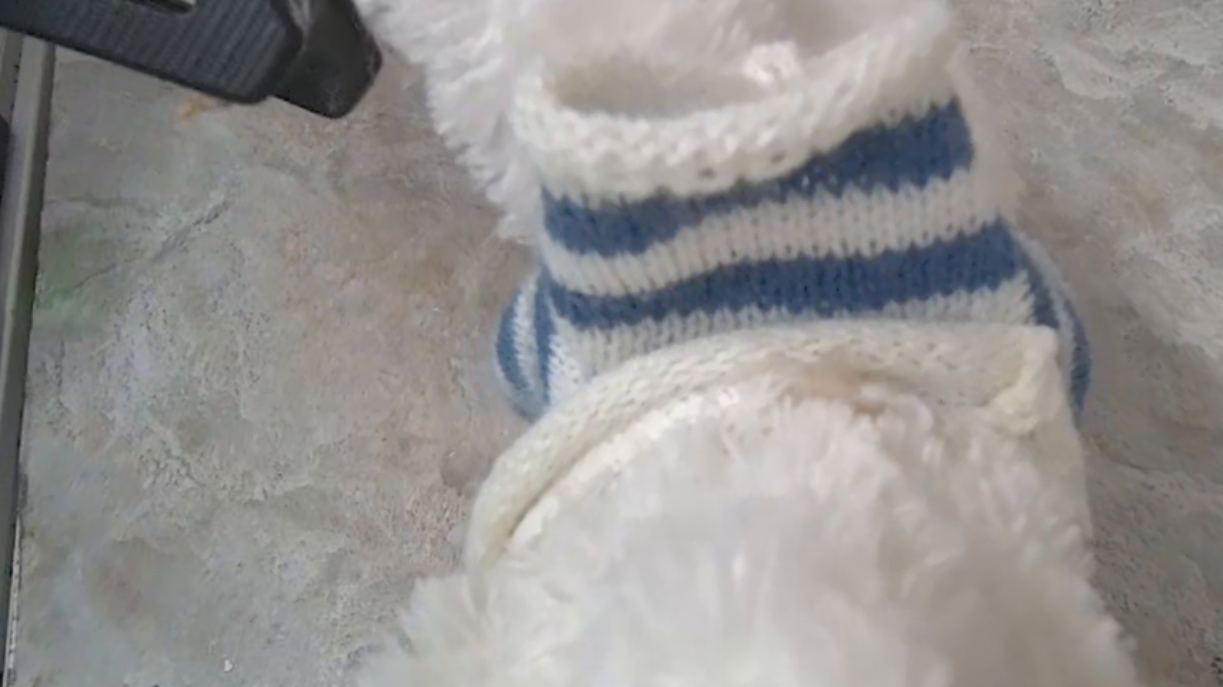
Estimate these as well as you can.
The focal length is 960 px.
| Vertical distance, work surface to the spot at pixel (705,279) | 176 mm |
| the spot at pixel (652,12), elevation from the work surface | 187 mm |
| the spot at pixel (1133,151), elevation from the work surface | 0 mm |
